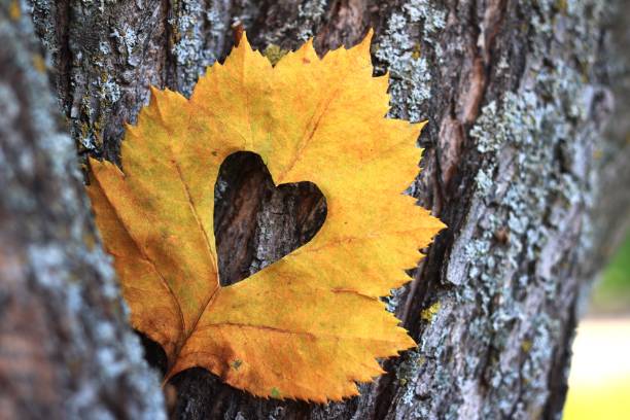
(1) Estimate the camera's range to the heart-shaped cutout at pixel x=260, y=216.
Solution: roughly 28.4 centimetres
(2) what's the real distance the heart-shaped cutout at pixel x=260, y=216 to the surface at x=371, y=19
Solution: roughly 6.8 centimetres
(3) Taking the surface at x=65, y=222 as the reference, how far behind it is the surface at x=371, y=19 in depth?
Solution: roughly 8.7 centimetres
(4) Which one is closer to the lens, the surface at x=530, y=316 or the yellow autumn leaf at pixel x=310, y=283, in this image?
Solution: the yellow autumn leaf at pixel x=310, y=283
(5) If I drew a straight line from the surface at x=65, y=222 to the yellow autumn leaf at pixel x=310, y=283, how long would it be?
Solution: roughly 7.8 centimetres
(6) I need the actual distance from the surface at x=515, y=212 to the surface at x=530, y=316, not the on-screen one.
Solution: roughly 3.5 centimetres
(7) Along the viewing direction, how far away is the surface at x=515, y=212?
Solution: roughly 30.1 centimetres
